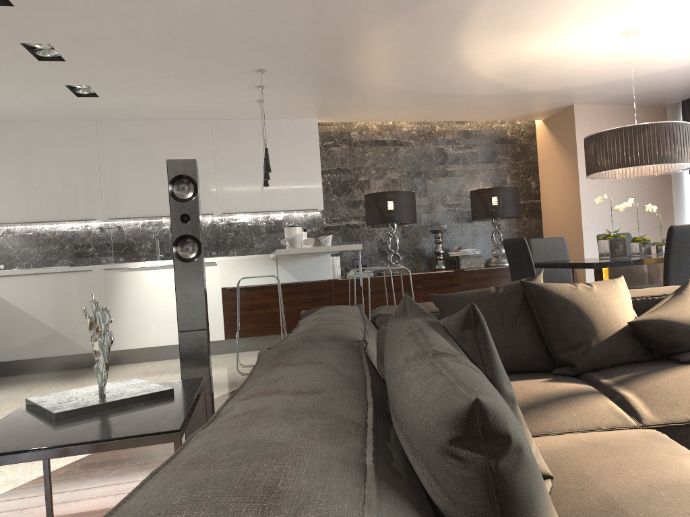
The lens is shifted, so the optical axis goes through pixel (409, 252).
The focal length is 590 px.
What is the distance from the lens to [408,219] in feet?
22.0

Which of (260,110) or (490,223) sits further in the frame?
(490,223)

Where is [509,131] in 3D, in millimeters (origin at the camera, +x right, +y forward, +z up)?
(1282, 7678, 1569)

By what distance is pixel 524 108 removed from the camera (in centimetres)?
689

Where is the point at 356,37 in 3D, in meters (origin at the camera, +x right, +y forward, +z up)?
(-0.39, 4.31, 1.57)

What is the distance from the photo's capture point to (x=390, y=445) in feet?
2.70

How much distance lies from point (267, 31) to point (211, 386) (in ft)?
9.47

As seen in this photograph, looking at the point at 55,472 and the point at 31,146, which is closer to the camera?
the point at 55,472

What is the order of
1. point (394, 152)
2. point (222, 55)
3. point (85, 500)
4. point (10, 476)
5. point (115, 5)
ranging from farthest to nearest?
point (394, 152) > point (222, 55) > point (115, 5) > point (10, 476) > point (85, 500)

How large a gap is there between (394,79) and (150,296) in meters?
3.21

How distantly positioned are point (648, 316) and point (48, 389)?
4715mm

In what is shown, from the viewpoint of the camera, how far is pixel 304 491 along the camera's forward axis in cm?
54

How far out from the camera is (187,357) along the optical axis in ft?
6.54

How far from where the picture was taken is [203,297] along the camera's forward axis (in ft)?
6.60

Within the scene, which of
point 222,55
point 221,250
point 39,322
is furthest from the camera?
point 221,250

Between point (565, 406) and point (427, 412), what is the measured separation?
1.11 m

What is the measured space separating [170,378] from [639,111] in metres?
5.92

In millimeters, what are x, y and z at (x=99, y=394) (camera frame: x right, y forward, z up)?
(-823, 1570, -377)

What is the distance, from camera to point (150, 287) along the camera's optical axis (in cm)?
591

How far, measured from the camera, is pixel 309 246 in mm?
6392

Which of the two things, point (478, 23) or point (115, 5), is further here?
point (478, 23)

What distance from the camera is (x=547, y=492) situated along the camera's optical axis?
0.86 metres

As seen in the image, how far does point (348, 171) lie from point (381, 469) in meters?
6.60
